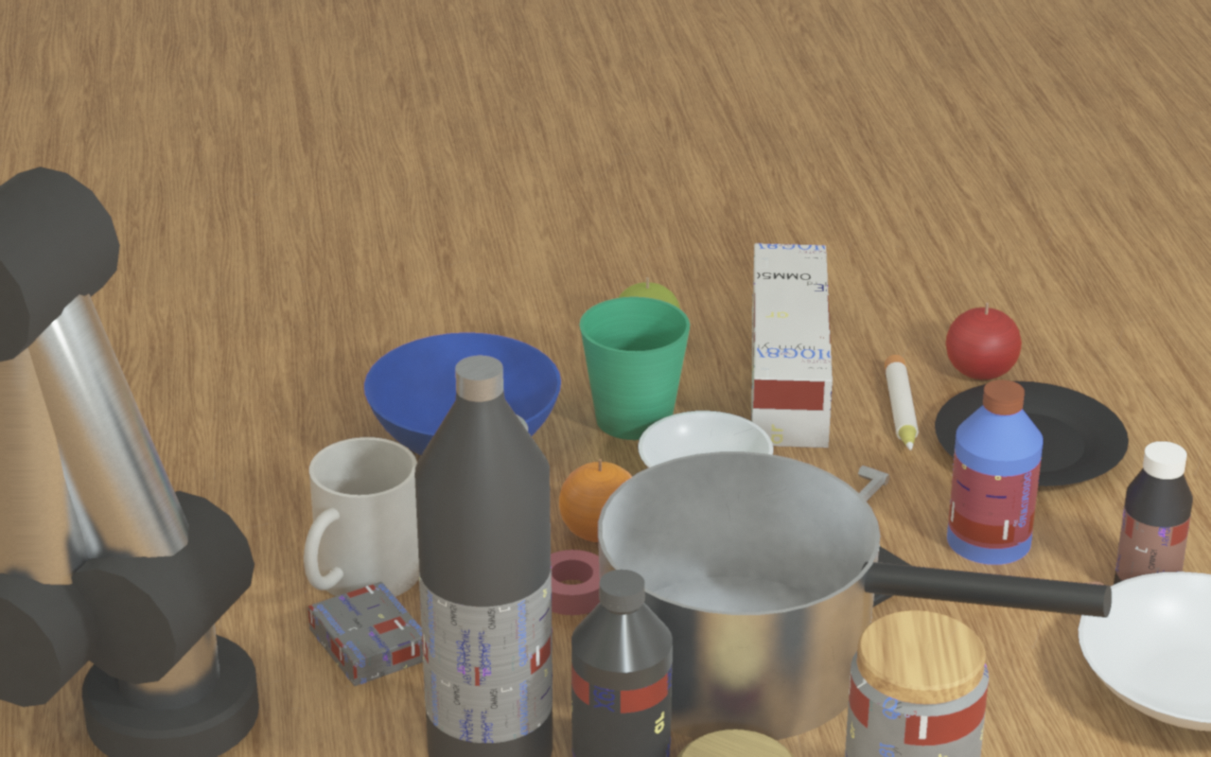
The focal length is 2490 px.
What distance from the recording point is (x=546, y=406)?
2.012m

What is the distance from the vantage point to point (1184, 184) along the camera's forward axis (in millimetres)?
2460

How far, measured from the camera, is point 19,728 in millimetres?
1754

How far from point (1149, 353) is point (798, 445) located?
1.155 ft

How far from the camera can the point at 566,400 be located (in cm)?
212.1

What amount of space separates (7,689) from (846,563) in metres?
0.607

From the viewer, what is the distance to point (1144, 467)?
1.836 metres

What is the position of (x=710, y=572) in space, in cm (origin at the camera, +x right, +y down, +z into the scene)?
(8.1, 14.8, 189.8)

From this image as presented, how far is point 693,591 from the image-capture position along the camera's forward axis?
1.884m

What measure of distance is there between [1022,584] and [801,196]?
0.830 m

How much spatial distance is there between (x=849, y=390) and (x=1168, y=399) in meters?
0.272

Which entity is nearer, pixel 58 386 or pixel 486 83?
pixel 58 386

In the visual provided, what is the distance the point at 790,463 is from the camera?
1838mm

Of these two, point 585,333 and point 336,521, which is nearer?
point 336,521

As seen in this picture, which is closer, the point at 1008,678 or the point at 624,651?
the point at 624,651

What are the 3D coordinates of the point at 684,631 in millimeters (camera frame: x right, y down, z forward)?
(54, 173, 1697)

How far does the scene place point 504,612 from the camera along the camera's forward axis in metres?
1.625
